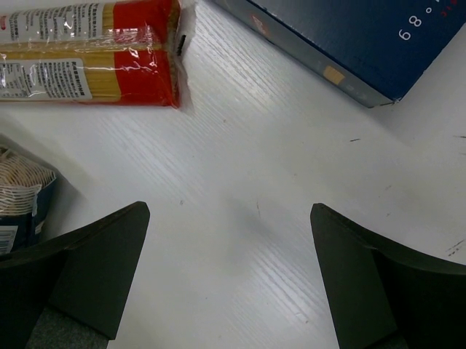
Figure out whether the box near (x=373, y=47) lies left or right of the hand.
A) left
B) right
B
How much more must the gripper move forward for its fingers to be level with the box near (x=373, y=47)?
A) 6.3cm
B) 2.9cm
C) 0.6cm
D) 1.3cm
A
